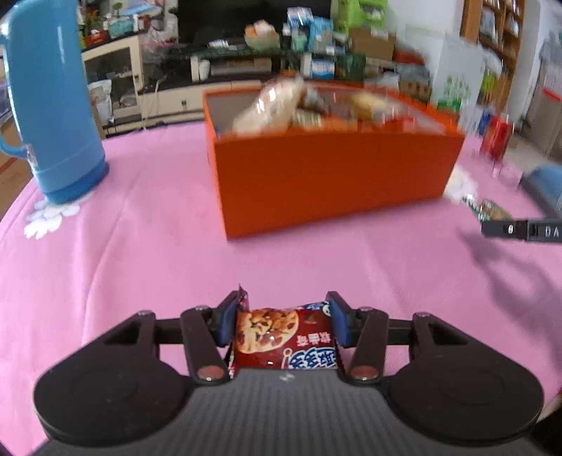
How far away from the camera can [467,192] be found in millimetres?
341

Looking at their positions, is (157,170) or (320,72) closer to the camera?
(157,170)

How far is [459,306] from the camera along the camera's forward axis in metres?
0.20

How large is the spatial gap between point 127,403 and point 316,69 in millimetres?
1659

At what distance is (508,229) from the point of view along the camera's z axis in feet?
0.59

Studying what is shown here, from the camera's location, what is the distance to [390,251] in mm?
241

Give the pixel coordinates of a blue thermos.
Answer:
[49, 102]

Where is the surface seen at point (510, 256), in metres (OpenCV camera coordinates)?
(0.282, 0.030, 0.243)

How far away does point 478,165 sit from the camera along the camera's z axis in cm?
42.3

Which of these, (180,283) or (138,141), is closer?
(180,283)

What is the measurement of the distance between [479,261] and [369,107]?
0.723 feet

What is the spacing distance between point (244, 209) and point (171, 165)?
0.634 ft

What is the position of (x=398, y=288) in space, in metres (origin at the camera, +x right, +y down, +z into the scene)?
(0.095, 0.048, 0.210)

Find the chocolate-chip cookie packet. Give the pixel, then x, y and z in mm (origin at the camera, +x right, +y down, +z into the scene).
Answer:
[282,339], at (-3, 49, 114)

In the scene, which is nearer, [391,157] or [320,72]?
[391,157]

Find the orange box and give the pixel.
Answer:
(333, 175)

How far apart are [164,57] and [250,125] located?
1546mm

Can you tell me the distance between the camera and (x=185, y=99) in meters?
1.28

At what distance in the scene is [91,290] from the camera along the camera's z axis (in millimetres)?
184

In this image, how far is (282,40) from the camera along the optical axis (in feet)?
4.19
